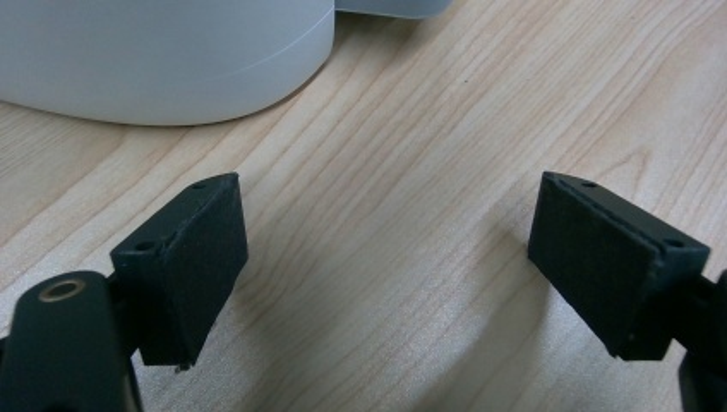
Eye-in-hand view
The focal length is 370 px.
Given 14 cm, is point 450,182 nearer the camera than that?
yes
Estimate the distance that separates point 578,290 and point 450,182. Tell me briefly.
Approximately 4.6 cm.
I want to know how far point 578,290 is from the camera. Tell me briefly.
I'd say 7.7 cm.
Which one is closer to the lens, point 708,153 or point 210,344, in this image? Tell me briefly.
Point 210,344 is closer.
